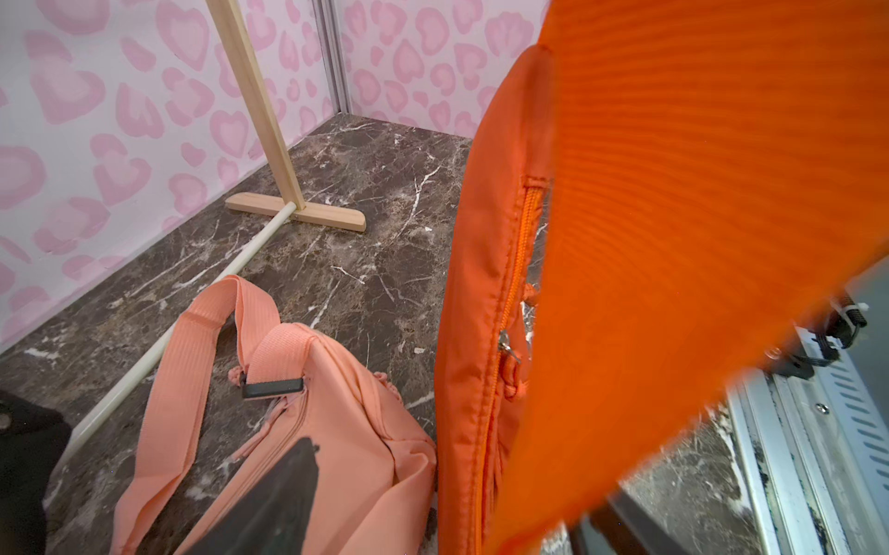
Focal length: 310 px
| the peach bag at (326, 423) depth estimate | 25 centimeters |
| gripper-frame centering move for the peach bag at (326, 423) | left 9 centimeters and down 12 centimeters |
